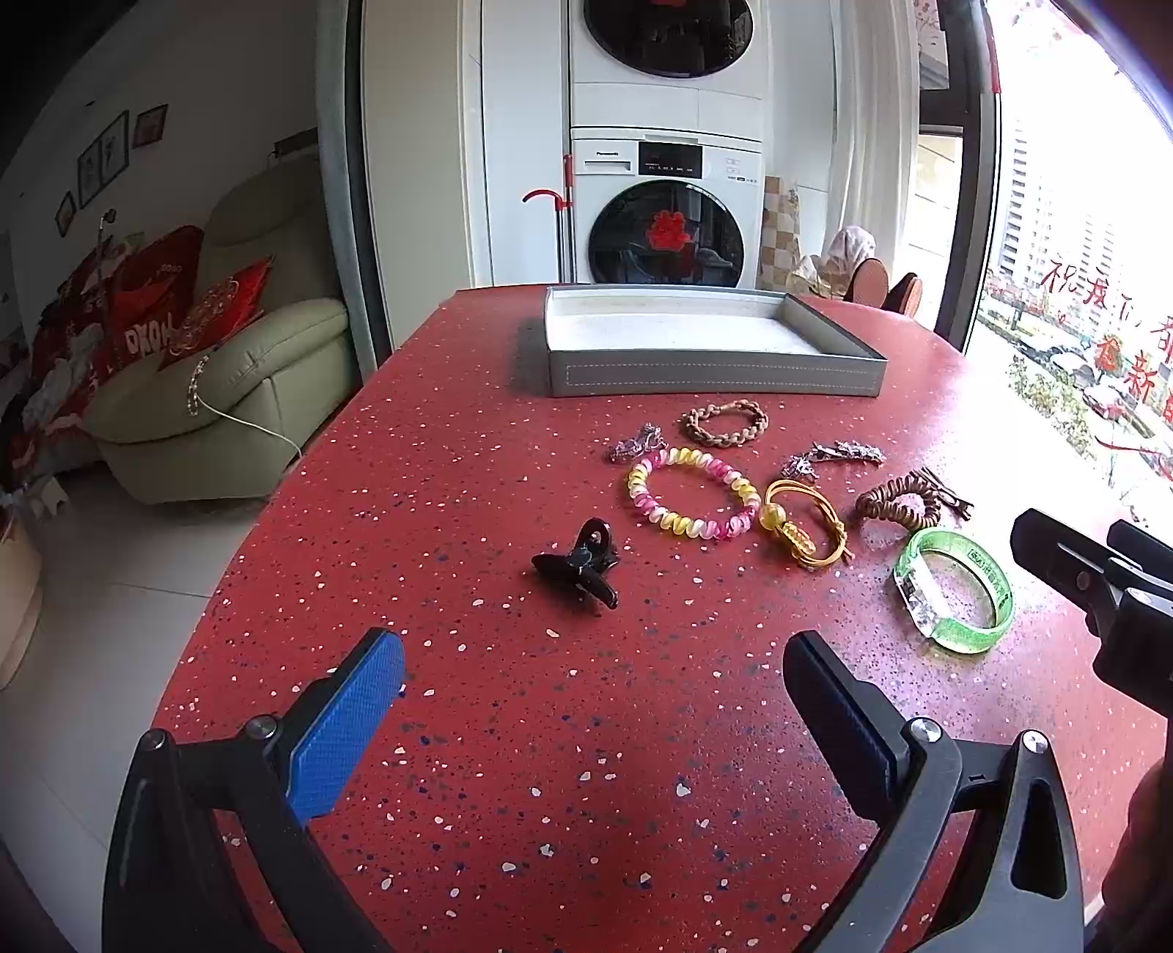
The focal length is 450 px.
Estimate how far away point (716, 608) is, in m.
0.183
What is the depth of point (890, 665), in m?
0.153
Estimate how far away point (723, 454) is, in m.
0.270
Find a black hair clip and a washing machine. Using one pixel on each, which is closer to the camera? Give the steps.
Black hair clip: at (592, 554), depth ≈ 18.7 cm
Washing machine: at (666, 207), depth ≈ 115.5 cm
Depths: 18.7 < 115.5
Answer: black hair clip
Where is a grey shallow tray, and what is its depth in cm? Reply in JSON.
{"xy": [616, 352], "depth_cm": 30.6}
